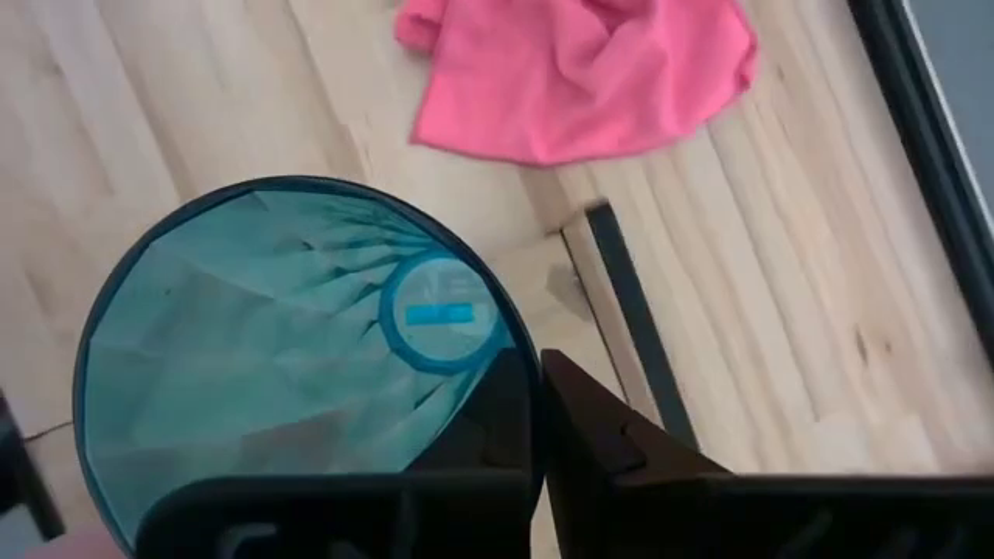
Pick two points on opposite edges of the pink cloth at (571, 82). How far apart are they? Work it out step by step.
True size ≈ 24.1 cm
Edges: (430, 82), (750, 82)
Size in the image = 750 − 430 = 320 px
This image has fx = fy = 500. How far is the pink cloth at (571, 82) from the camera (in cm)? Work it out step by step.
Distance from the camera = focal length × true size / size in the image = 500 × 24.1 / 320 = 37.7 cm
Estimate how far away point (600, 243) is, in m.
0.39
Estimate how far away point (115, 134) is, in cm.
39.0
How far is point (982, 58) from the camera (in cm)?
38.0
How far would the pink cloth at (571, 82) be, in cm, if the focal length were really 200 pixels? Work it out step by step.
Distance from the camera = focal length × true size / size in the image = 200 × 24.1 / 320 = 15.1 cm
